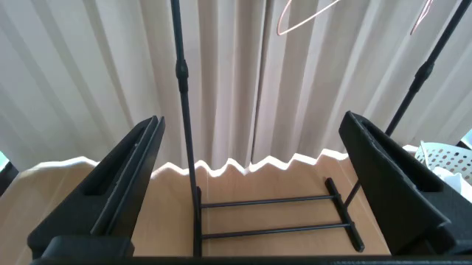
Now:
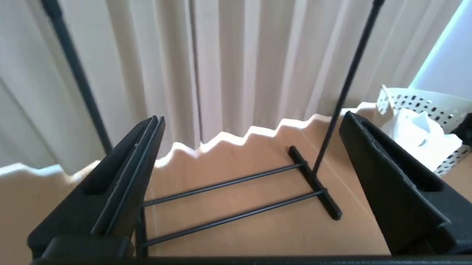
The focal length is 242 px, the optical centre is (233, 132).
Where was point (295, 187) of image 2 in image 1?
[326, 215]
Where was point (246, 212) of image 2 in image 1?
[281, 229]
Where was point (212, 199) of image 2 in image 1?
[254, 213]
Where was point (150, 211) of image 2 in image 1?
[205, 212]
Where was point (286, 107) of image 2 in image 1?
[329, 140]
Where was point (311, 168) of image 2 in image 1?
[343, 202]
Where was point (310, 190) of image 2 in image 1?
[339, 221]
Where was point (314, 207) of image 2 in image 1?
[340, 236]
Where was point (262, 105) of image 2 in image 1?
[307, 138]
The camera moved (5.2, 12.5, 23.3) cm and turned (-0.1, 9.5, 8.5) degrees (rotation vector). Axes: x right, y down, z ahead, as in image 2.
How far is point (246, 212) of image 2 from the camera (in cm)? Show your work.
In image 1: (281, 229)
Lens distortion: small
Without the rotation = (281, 229) rotated by (0.1, -9.5, -8.5) degrees = (254, 221)
Shift in y = 221 - 212 = 9 px, too small to triangulate
Estimated depth ≈ 97.2 cm
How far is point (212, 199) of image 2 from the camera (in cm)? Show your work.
In image 1: (254, 213)
Lens distortion: small
Without the rotation = (254, 213) rotated by (0.1, -9.5, -8.5) degrees = (226, 211)
Shift in x = 226 - 212 = 14 px
Pixels from centre = 226 - 233 = -7 px
Depth = (focal length * move right - pixels from centre * move ahead) / shift = (242 * 5.2 - (-7) * 23.3) / 14 = (1258.4 - (-163.1)) / 14 = 1421.5 / 14 = 101.5 cm
